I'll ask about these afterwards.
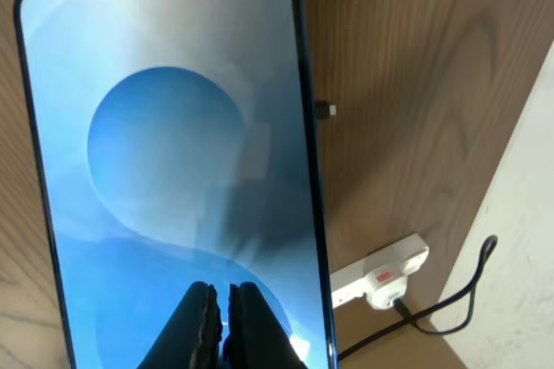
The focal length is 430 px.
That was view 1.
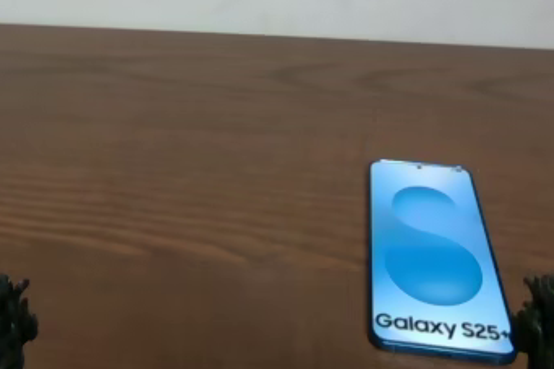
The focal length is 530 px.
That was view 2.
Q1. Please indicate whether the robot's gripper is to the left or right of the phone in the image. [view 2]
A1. left

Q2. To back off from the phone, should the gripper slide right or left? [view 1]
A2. right

